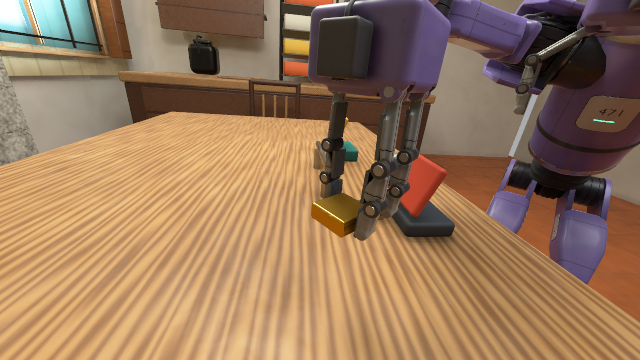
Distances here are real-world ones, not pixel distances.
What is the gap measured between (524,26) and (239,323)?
0.755 meters

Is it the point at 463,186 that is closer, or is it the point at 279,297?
the point at 279,297

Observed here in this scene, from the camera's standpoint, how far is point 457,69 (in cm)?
342.2

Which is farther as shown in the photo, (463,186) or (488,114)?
(488,114)

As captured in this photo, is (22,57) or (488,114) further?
(488,114)

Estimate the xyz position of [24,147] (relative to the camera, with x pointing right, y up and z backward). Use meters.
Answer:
(-1.632, 0.179, -1.343)

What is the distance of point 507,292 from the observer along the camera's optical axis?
323mm

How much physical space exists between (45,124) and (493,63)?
3067 millimetres

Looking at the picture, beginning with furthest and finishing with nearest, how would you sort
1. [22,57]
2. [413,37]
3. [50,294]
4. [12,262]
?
1. [22,57]
2. [12,262]
3. [50,294]
4. [413,37]

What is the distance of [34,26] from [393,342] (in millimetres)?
3013

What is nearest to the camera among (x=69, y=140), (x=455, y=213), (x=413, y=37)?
(x=413, y=37)

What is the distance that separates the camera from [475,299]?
0.308 metres

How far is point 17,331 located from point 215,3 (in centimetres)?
309.7

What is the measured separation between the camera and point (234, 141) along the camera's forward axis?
2.944 feet

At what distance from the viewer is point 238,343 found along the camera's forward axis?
0.237m

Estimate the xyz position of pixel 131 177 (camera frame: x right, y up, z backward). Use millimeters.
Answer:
(-431, 6, -556)

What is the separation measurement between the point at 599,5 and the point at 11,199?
89.7cm

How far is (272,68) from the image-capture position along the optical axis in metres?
3.155

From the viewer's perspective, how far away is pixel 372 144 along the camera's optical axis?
1.014m

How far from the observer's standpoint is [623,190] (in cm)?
274.0

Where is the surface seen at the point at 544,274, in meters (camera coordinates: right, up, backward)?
(0.333, -0.140, -0.361)

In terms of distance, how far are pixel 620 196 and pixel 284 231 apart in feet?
13.777

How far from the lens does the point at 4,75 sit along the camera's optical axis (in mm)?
1240
